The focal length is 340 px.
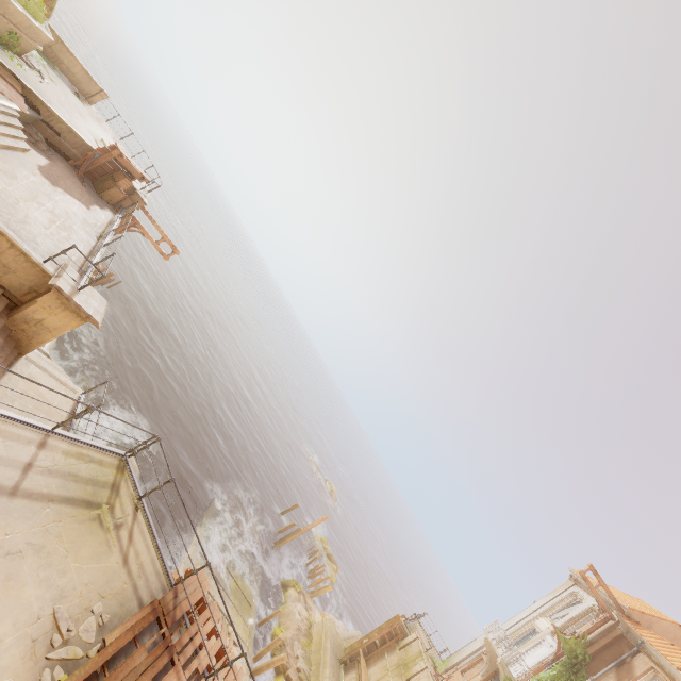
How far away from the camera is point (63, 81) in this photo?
16.4 m

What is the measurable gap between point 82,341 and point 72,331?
32.4 inches

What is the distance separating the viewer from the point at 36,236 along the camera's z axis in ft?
32.0

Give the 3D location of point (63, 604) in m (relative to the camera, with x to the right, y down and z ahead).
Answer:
(-4.65, 4.44, 5.71)

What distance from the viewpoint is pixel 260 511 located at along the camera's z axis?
34656mm

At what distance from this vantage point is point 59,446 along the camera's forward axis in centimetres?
731

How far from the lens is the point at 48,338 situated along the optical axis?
388 inches

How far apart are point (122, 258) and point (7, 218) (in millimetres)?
32714

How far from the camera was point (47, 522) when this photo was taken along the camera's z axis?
20.4 ft

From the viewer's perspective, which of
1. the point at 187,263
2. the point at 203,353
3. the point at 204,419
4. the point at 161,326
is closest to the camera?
the point at 204,419

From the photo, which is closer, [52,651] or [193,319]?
[52,651]

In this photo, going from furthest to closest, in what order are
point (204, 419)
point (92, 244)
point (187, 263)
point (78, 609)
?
point (187, 263)
point (204, 419)
point (92, 244)
point (78, 609)

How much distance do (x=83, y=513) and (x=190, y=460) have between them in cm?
2268

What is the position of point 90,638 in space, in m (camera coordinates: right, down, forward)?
(-4.25, 5.08, 5.80)

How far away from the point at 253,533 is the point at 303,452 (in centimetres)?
4043

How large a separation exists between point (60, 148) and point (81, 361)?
1303 centimetres

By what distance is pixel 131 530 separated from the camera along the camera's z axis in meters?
7.88

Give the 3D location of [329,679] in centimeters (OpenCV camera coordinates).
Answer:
(-69, 2084, 2094)

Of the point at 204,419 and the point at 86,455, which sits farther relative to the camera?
the point at 204,419

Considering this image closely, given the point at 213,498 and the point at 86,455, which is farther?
the point at 213,498

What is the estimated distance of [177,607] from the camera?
7742 mm

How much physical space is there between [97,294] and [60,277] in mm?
1370

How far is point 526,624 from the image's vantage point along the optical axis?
25406 millimetres
